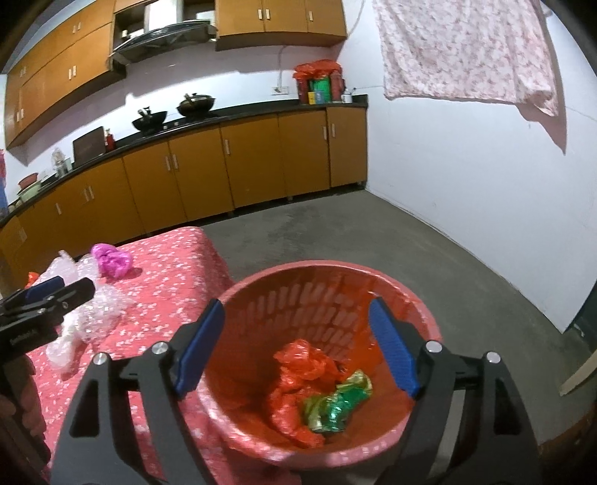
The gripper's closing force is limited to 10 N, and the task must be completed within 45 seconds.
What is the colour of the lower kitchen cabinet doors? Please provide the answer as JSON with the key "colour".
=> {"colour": "brown"}
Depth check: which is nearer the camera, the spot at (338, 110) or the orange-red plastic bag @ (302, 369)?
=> The orange-red plastic bag @ (302, 369)
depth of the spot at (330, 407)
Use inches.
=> 11.1 inches
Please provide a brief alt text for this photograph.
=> A two-fingered gripper is held above a perforated plastic basket beside a cloth-covered surface in a kitchen.
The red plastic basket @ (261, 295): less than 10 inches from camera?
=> No
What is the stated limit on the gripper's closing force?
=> The gripper's closing force is limited to 10 N.
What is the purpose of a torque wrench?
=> A torque wrench is used to tighten a fastener to a specified torque.
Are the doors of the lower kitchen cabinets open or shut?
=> The doors of the lower kitchen cabinets are shut.
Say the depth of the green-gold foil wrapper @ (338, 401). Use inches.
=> 11.3 inches
